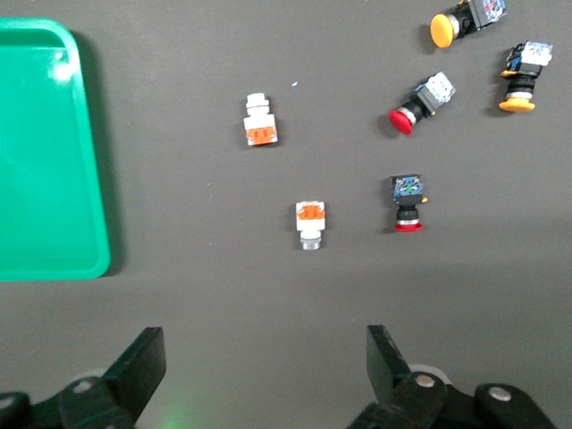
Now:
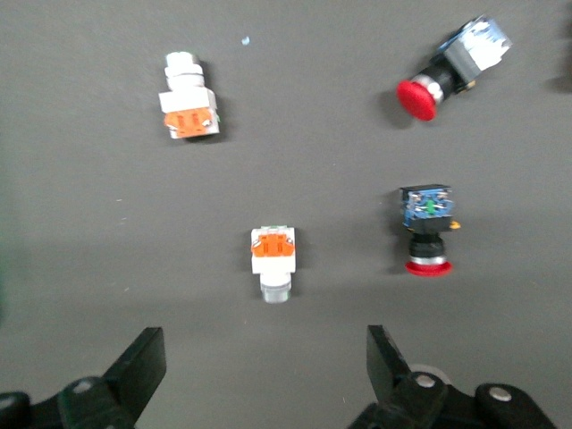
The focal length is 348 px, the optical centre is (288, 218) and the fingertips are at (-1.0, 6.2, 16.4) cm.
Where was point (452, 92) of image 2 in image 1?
[423, 117]
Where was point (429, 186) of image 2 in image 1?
[408, 175]
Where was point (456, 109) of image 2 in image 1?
[425, 127]
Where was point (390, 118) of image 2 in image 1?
[384, 132]
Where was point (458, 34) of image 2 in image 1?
[425, 83]
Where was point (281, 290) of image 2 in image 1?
[314, 241]
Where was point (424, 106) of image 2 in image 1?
[405, 126]
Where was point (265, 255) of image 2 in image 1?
[305, 218]
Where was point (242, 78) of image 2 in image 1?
[291, 106]
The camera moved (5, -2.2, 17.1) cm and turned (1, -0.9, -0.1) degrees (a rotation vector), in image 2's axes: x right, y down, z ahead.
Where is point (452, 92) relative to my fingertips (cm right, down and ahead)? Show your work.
Same point in image 1: (423, 117)
Lens distortion: small
With the camera's turn undone = (423, 117) rotated by (-1, 0.9, 0.1) degrees = (429, 123)
Parallax in y = 123 − 92 = 31 px
Pixels from centre = 123 − 218 = -95 px
Depth = (focal length × move down − pixels from centre × move ahead) ÷ parallax = (348 × (-2.2) − (-95) × 17.1) ÷ 31 = (-765.6 − (-1624.5)) ÷ 31 = 858.9 ÷ 31 = 27.7 cm
Right of the camera ≈ 13.2 cm
Down from the camera ≈ -10.2 cm
From the fingertips = (right, down, depth) − fingertips = (13.2, -10.2, 27.7) − (-1.0, 6.2, 16.4) = (14.2, -16.4, 11.3) cm
Between the fingers? no
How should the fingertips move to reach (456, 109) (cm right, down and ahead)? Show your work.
Same point in image 1: (425, 127)
Lens distortion: small
With the camera's turn undone = (425, 127) rotated by (-1, 0.9, 0.1) degrees = (431, 133)
Parallax in x = 431 − 456 = -25 px
Pixels from centre = 431 − 288 = 143 px
Depth = (focal length × move right − pixels from centre × move ahead) ÷ parallax = (348 × 5 − 143 × 17.1) ÷ (-25) = (1740 − 2445.3) ÷ (-25) = -705.3 ÷ (-25) = 28.2 cm
Right of the camera = (x − centre x) × depth ÷ focal length = (456 − 288) × 28.2 ÷ 348 = 13.6 cm
Down from the camera = (y − centre y) × depth ÷ focal length = (109 − 218) × 28.2 ÷ 348 = -8.8 cm
From the fingertips = (right, down, depth) − fingertips = (13.6, -8.8, 28.2) − (-1.0, 6.2, 16.4) = (14.6, -15.0, 11.8) cm
Between the fingers? no
